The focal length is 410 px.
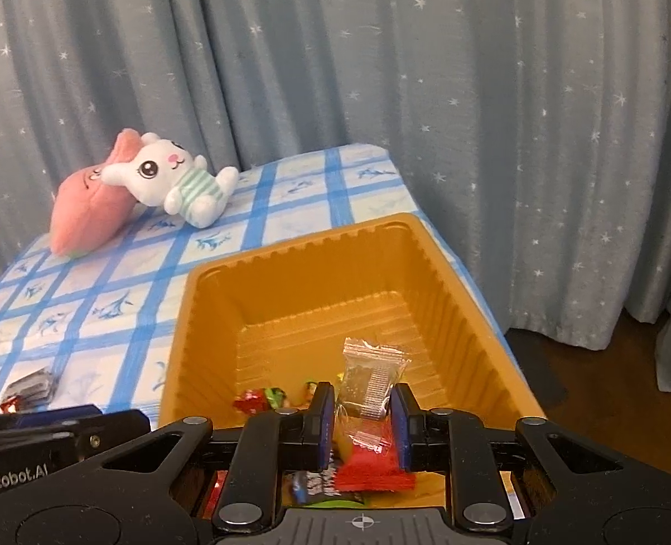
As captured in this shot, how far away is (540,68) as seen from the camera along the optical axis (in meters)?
0.765

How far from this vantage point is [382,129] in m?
0.812

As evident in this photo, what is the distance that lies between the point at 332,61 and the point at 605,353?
1137 millimetres

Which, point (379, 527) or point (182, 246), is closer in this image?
point (379, 527)

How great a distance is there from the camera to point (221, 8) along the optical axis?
2.086 ft

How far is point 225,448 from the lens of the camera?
8.4 cm

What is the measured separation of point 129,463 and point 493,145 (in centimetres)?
91.1

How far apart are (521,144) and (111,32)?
944 millimetres

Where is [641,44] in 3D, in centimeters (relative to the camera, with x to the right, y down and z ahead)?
(64.8, -51.0, 62.6)

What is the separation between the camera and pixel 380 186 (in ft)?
1.905

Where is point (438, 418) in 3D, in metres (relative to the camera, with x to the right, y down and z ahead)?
(0.025, 0.035, 0.095)

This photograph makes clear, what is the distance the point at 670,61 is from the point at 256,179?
97.0 cm

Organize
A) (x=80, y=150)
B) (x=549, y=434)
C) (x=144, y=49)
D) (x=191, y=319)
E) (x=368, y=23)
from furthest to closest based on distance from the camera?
(x=80, y=150)
(x=368, y=23)
(x=144, y=49)
(x=191, y=319)
(x=549, y=434)

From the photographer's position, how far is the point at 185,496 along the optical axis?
67 millimetres

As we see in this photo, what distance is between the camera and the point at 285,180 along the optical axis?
0.673m

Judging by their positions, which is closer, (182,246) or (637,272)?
(182,246)

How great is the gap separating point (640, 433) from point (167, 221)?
48.79 inches

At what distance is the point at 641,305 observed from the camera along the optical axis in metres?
1.092

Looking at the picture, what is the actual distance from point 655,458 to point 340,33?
1.259 meters

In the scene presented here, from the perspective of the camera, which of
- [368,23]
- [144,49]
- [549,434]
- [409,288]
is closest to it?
[549,434]

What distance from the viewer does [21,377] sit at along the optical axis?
0.392 m

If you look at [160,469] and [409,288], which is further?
[409,288]

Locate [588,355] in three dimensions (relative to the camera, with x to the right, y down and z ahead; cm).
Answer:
(78.5, 25.2, 111.3)
